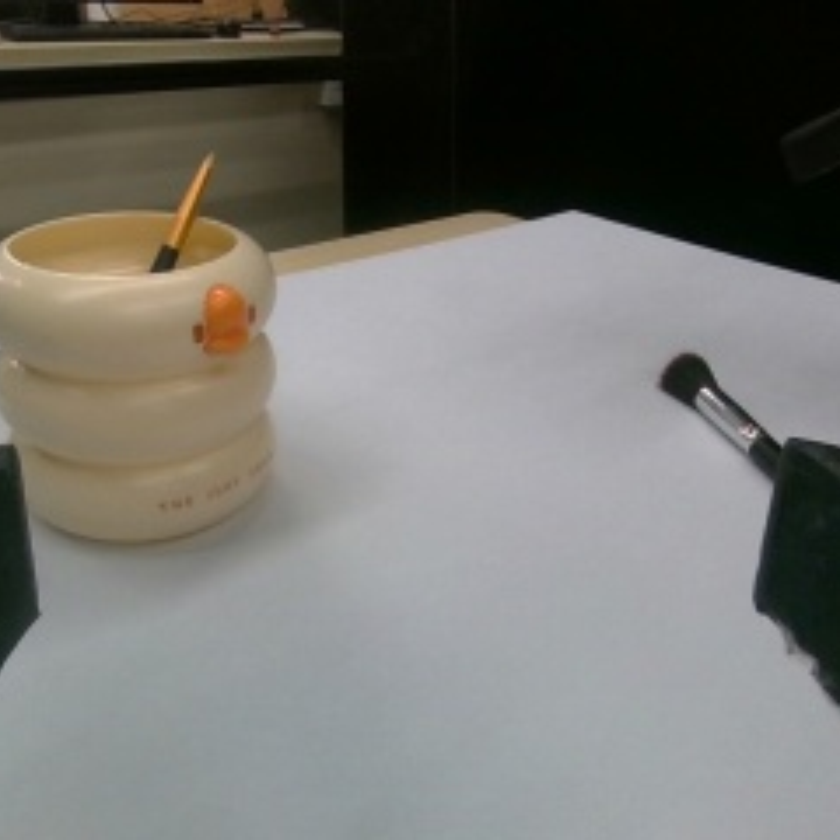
> How far from the camera would you say the makeup brush located at <715, 411> is? [cm]
Roughly 35.8 centimetres.
> Give me the depth of the orange-handled brush located at <183, 211>. [cm]
Roughly 29.0 centimetres.
> Set the gripper width for the holder located at <124, 372>: how wide is it? [cm]
Roughly 9.5 centimetres.
> I'd like the distance from the camera to the holder located at <124, 372>. [cm]
Roughly 23.7 centimetres.
